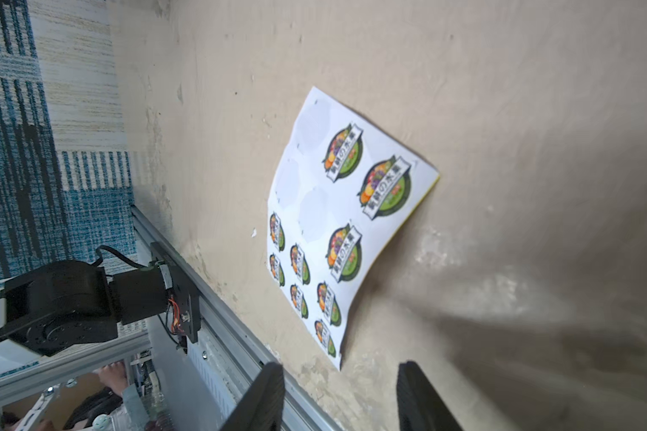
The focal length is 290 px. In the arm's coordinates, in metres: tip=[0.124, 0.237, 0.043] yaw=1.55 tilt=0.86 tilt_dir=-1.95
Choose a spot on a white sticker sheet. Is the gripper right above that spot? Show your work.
White sticker sheet: pixel (352, 183)
Spot straight below the gripper: (406, 338)
Error right in the picture ≈ -0.024 m
Error up in the picture ≈ 0.059 m
Picture right, in the arm's axes = (cos(yaw), sin(yaw)) = (cos(1.55), sin(1.55)) = (0.021, 1.000)
Picture up, in the arm's axes = (-sin(yaw), cos(yaw)) = (-1.000, 0.021)
Move = error right · picture right + error up · picture up = -0.024 · (0.021, 1.000) + 0.059 · (-1.000, 0.021) = (-0.060, -0.023) m
Goal = tip + move = (0.124, 0.237) + (-0.060, -0.023) = (0.064, 0.214) m
Length of the move = √((-0.060)² + (-0.023)²) = 0.064 m
Lined up (within 0.02 m)? 0.064 ≥ 0.02, so no
